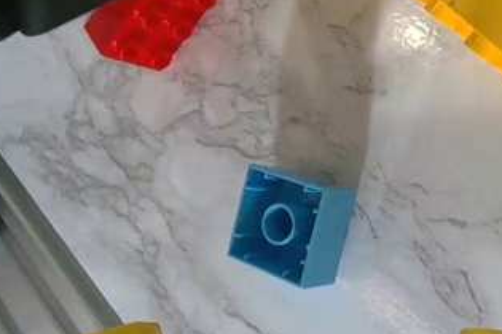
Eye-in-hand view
Prompt: Depth reading at the light blue brick, in centimeters?
Response: About 20.6cm.

Prompt: Measure the width of the light blue brick from the image. (in centimeters)
Response: roughly 3.7cm

